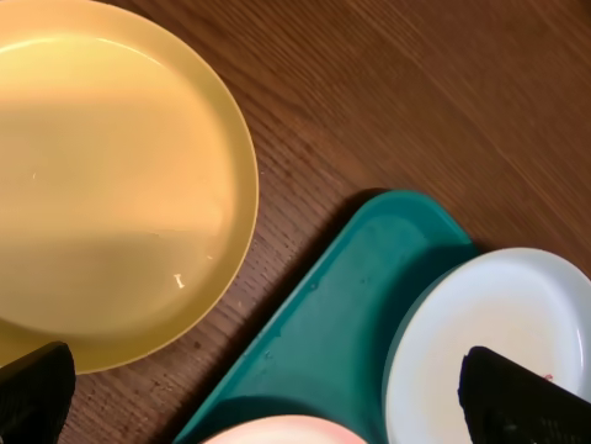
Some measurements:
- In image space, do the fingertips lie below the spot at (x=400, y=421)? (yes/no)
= no
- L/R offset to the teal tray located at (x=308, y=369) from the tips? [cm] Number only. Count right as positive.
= +2.6
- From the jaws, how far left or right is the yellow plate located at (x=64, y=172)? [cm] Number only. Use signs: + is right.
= -10.7
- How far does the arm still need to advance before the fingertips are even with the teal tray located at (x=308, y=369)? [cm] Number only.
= 11.2
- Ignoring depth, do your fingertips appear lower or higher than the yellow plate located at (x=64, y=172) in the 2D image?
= lower
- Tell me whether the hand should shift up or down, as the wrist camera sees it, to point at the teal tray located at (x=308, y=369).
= down
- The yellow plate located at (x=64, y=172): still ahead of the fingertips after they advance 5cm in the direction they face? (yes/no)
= yes
